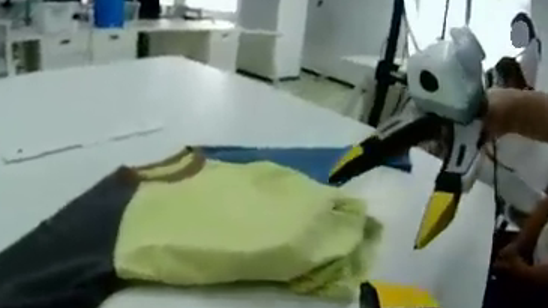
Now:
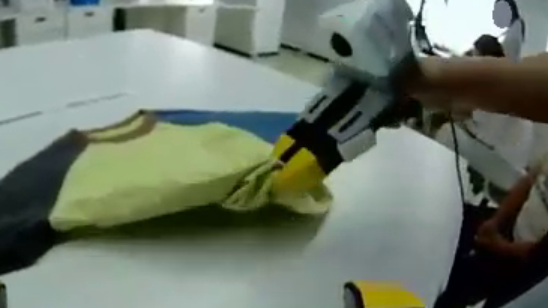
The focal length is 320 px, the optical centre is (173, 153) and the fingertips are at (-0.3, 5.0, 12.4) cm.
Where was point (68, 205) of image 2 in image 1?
[128, 247]
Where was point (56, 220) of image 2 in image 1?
[120, 267]
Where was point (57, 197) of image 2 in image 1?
[117, 239]
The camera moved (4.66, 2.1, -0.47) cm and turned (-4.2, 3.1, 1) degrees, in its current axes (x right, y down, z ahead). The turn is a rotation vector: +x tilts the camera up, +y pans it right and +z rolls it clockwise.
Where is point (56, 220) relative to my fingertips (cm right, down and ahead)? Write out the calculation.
Match in image 1: (120, 267)
Lens distortion: too large to triangulate
Depth ≈ 26.4 cm
Right of the camera ≈ -10.3 cm
Down from the camera ≈ 5.9 cm
Offset = (right, down, depth) - fingertips = (-10.3, 5.9, 26.4) - (-0.3, 5.0, 12.4) = (-10.0, 0.9, 14.0) cm
Between the fingers? no
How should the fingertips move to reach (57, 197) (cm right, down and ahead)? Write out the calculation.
Match in image 1: (117, 239)
Lens distortion: too large to triangulate
Depth ≈ 31.5 cm
Right of the camera ≈ -12.0 cm
Down from the camera ≈ 4.6 cm
Offset = (right, down, depth) - fingertips = (-12.0, 4.6, 31.5) - (-0.3, 5.0, 12.4) = (-11.7, -0.4, 19.1) cm
Between the fingers? no
